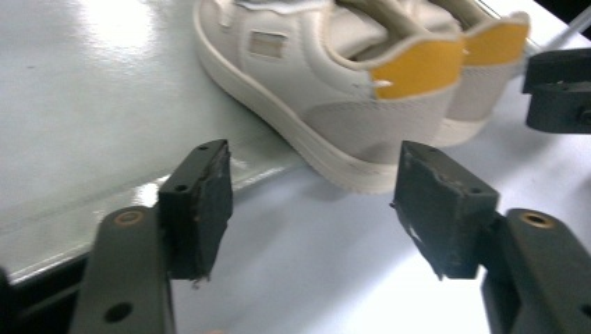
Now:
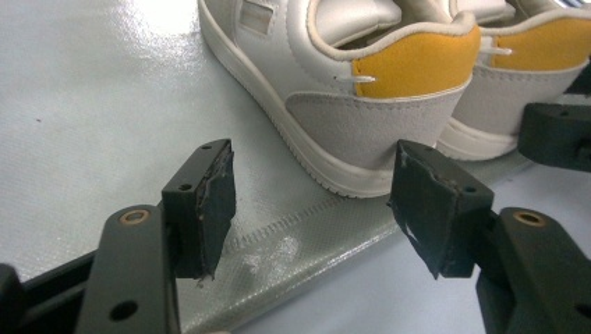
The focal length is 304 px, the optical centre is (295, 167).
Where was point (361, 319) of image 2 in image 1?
[292, 202]
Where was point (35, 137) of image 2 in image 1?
[20, 75]
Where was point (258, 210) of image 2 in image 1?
[211, 131]
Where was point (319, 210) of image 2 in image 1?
[260, 132]
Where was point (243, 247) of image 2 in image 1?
hidden
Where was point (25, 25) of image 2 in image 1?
out of view
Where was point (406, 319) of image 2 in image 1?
[325, 203]
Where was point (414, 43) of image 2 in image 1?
moved
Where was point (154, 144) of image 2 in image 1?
[124, 84]
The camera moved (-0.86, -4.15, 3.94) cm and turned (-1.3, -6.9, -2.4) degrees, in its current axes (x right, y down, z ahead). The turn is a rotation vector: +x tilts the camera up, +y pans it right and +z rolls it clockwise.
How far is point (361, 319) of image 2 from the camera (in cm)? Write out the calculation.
Match in image 1: (292, 202)
Lens distortion: small
Corrected for the turn = (292, 202) rotated by (1.3, 6.9, 2.4) degrees = (327, 196)
Parallax in y = 196 - 319 = -123 px
Pixels from centre = 196 - 167 = 29 px
Depth = (focal length * move down - pixels from centre * move ahead) / parallax = (304 * (-4.15) - 29 * 3.94) / (-123) = (-1261.6 - 114.26) / (-123) = -1375.86 / (-123) = 11.2 cm
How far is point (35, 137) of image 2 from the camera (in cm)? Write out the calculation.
Match in image 1: (20, 75)
Lens distortion: small
Corrected for the turn = (20, 75) rotated by (1.3, 6.9, 2.4) degrees = (82, 66)
Parallax in y = 66 - 137 = -71 px
Pixels from centre = 66 - 167 = -101 px
Depth = (focal length * move down - pixels from centre * move ahead) / parallax = (304 * (-4.15) - (-101) * 3.94) / (-71) = (-1261.6 - (-397.94)) / (-71) = -863.66 / (-71) = 12.2 cm
